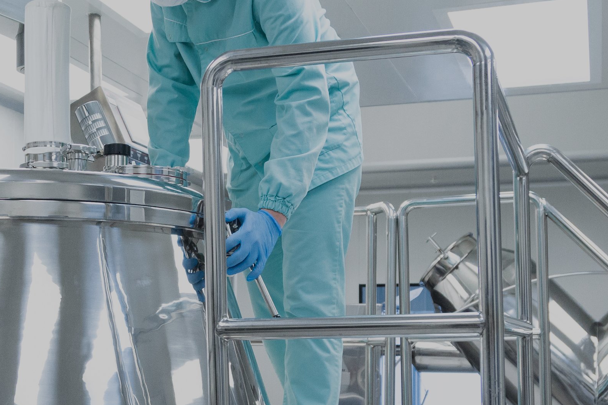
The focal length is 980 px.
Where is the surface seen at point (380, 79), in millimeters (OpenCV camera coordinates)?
(326, -543, 4525)

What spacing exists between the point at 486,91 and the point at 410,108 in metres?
5.38

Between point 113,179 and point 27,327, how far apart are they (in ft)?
0.73

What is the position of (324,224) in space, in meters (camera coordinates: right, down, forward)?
(0.03, 0.04, 1.82)

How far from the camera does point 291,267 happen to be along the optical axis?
1.80m

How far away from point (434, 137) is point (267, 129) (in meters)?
4.56

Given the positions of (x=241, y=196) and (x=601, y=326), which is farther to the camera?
(x=601, y=326)

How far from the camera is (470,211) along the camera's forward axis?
699 cm

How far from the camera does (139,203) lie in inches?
49.2

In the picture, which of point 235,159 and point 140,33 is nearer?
point 235,159

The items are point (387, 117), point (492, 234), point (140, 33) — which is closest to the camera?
point (492, 234)

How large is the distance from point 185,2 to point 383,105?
3.41 metres

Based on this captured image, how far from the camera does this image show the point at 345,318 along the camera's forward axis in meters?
1.09

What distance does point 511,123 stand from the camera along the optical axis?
1.74 meters

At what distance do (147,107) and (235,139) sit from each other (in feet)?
0.81

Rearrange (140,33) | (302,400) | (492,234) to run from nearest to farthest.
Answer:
(492,234), (302,400), (140,33)

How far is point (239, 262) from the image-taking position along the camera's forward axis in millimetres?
1448

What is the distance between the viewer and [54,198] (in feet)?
3.88

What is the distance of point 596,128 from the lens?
6.25 m

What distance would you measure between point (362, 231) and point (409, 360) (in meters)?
4.90

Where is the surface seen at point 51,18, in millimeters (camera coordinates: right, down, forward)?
(-391, -288, 1504)

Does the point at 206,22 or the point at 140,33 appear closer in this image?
the point at 206,22

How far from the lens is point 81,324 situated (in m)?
1.16
